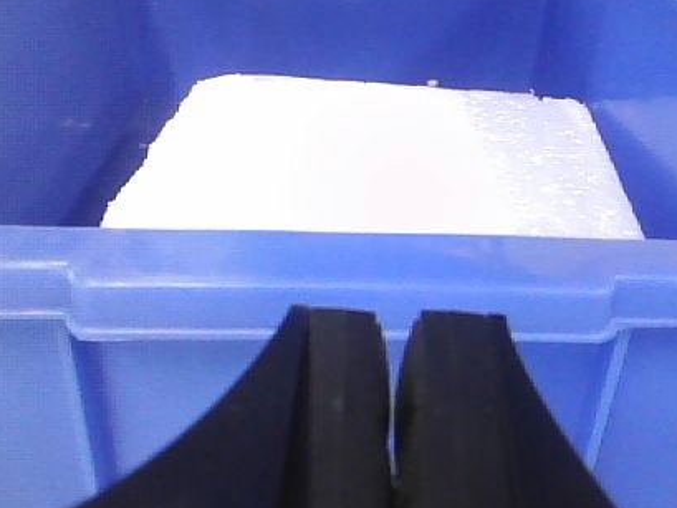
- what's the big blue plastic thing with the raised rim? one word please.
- bin
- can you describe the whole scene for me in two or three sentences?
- a blue plastic bin fills most of the view, with its rim running straight across the picture. inside it lies a bright white slab with slightly rough edges, partly hidden behind the rim. two dark gripper fingers poke up from the bottom, in front of the bin's outer wall.
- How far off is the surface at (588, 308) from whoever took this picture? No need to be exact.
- Looks like 19cm.
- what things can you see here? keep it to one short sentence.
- a blue plastic bin, a white slab that looks like foam inside it, and two dark gripper fingers.
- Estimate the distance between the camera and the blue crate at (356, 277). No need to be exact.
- Estimated at 18cm.
